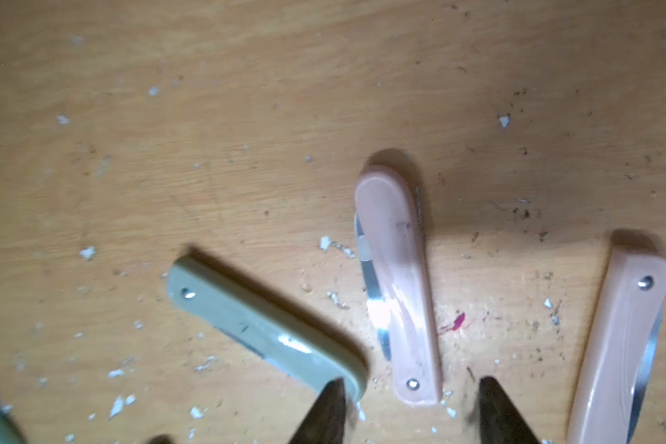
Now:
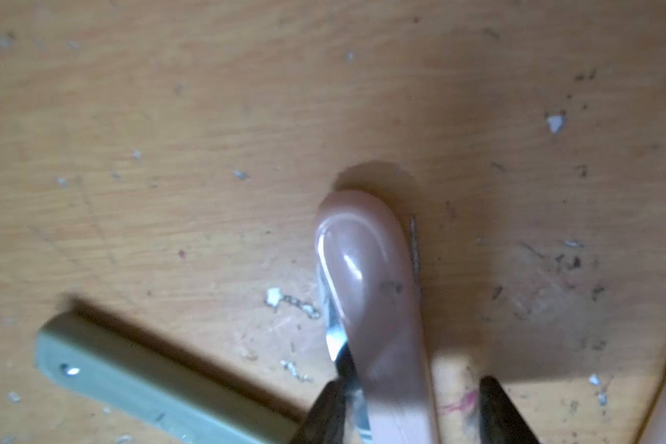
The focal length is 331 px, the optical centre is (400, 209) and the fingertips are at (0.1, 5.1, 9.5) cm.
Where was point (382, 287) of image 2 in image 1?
[397, 225]
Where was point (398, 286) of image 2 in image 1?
[407, 224]
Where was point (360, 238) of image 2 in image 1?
[383, 192]
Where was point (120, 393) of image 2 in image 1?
[219, 310]
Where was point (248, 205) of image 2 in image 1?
[312, 178]
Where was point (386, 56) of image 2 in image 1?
[400, 83]
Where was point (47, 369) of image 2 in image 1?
[172, 294]
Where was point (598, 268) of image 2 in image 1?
[541, 217]
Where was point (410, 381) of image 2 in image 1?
[417, 298]
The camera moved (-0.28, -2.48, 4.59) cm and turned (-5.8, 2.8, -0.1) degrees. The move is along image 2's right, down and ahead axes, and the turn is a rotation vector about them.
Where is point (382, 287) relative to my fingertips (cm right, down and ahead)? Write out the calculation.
Same point in image 1: (397, 225)
Lens distortion: small
With the camera's turn undone = (397, 225) rotated by (5.8, -2.8, 0.1) degrees = (381, 191)
Shift in y = 191 - 287 = -96 px
Pixels from centre = 191 - 209 = -18 px
Depth = (focal length * move down - pixels from centre * move ahead) / shift = (331 * (-2.48) - (-18) * 4.59) / (-96) = (-820.88 - (-82.62)) / (-96) = -738.26 / (-96) = 7.7 cm
Right of the camera = (x - centre x) * depth / focal length = (382 - 400) * 7.7 / 331 = -0.4 cm
Down from the camera = (y - centre y) * depth / focal length = (287 - 209) * 7.7 / 331 = 1.8 cm
Offset = (right, down, depth) - fingertips = (-0.4, 1.8, 7.7) - (0.1, 5.1, 9.5) = (-0.5, -3.3, -1.8) cm
Between the fingers? no
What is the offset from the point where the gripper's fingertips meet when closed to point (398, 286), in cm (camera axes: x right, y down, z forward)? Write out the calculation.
Same point in image 1: (407, 224)
Lens distortion: small
With the camera's turn undone = (407, 224) rotated by (5.8, -2.8, 0.1) degrees = (391, 190)
Shift in y = 190 - 286 = -96 px
Pixels from centre = 190 - 209 = -19 px
Depth = (focal length * move down - pixels from centre * move ahead) / shift = (331 * (-2.48) - (-19) * 4.59) / (-96) = (-820.88 - (-87.21)) / (-96) = -733.67 / (-96) = 7.6 cm
Right of the camera: about 0.0 cm
Down from the camera: about 1.6 cm
Offset = (right, down, depth) - fingertips = (0.0, 1.6, 7.6) - (0.1, 5.1, 9.5) = (-0.1, -3.5, -1.9) cm
Between the fingers? no
